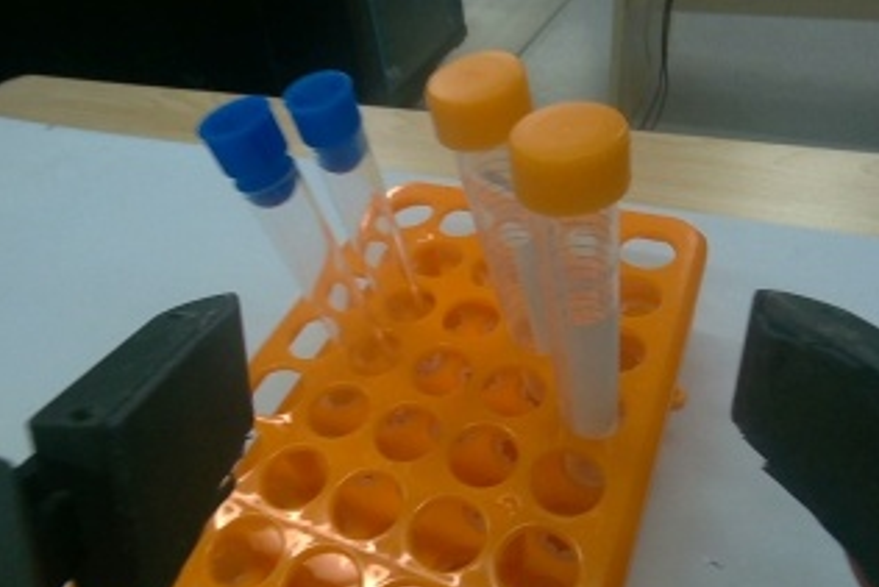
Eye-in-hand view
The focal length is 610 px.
Work out the camera-relative left/right, up/down and forward/back move that takes the blue cap at [321, 101] to the spot where the orange rack at [418, 532] is. I need it in cm. Round it. 2 centimetres to the right, then 10 centimetres down, then 1 centimetre forward
Check this for me: is the blue cap at [321, 101] narrower than 3 centimetres? yes
